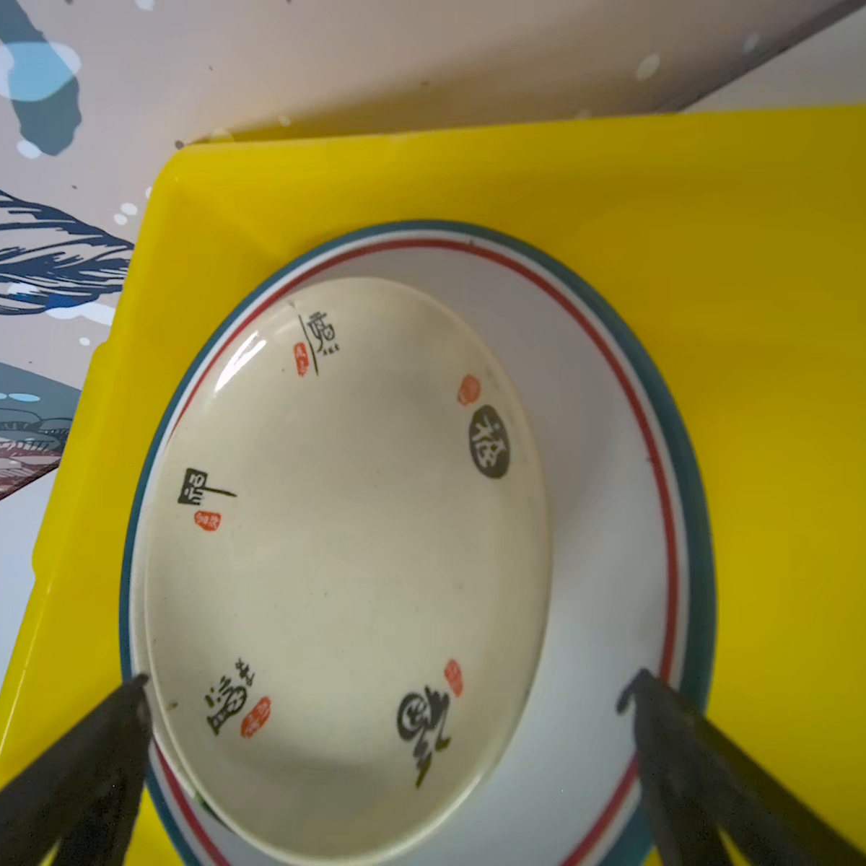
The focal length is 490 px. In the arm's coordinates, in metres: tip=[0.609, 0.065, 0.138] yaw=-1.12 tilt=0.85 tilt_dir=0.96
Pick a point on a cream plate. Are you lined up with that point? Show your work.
Cream plate: pixel (348, 563)
Going straight down, the gripper lands at: (454, 675)
Offset right in the picture ≈ -0.034 m
Offset up in the picture ≈ 0.025 m
Picture right, in the arm's axes = (cos(yaw), sin(yaw)) = (cos(-1.12), sin(-1.12)) = (0.436, -0.900)
Picture up, in the arm's axes = (-sin(yaw), cos(yaw)) = (0.900, 0.436)
Move = offset right × picture right + offset up × picture up = -0.034 × (0.436, -0.900) + 0.025 × (0.900, 0.436) = (0.008, 0.042) m
Goal = tip + move = (0.609, 0.065) + (0.008, 0.042) = (0.617, 0.107) m
Length of the move = √(0.008² + 0.042²) = 0.043 m
Lined up (within 0.02 m)? 0.043 ≥ 0.02, so no
